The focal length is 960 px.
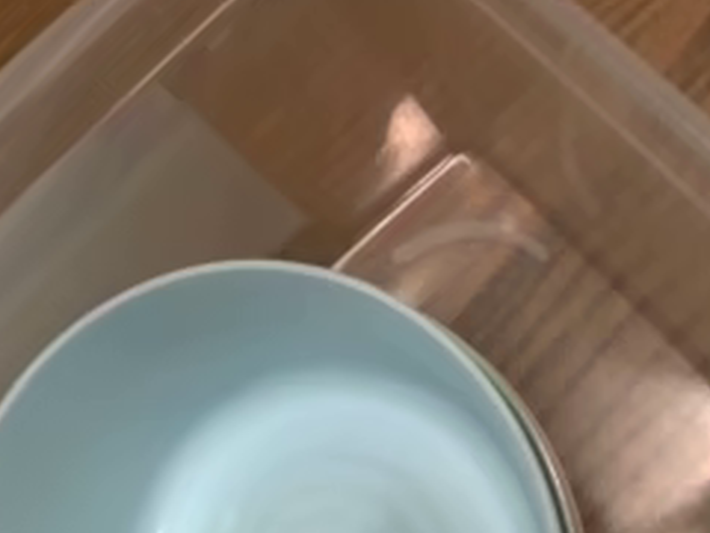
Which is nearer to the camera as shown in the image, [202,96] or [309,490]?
[202,96]

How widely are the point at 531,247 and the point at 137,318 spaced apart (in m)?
0.09

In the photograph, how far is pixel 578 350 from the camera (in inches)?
8.58

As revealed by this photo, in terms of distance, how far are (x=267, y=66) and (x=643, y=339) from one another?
0.10 meters

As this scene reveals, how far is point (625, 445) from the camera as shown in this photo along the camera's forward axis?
208 mm

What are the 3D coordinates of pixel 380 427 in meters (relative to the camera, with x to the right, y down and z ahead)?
(0.006, 0.035, 0.206)

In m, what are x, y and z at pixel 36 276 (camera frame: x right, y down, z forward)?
(-0.059, 0.003, 0.190)

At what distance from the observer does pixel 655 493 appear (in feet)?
0.66

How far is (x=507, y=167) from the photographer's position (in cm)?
23.8

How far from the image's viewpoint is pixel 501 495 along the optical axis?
0.19 metres

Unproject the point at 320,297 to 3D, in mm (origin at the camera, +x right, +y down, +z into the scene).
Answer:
(-6, 6, 181)

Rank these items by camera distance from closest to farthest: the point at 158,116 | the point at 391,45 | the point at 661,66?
the point at 158,116 < the point at 391,45 < the point at 661,66

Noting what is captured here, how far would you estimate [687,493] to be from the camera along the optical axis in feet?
0.66

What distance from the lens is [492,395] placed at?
154 mm

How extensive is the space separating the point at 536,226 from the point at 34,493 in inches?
4.92

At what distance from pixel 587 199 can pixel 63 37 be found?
122 mm

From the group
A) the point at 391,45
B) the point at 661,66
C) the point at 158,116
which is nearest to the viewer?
the point at 158,116

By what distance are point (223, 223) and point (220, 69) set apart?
0.04 metres

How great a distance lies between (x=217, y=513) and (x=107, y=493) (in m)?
0.02

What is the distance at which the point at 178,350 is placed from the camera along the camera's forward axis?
0.20 meters

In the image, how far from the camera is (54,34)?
0.17 metres

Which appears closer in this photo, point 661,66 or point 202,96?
point 202,96
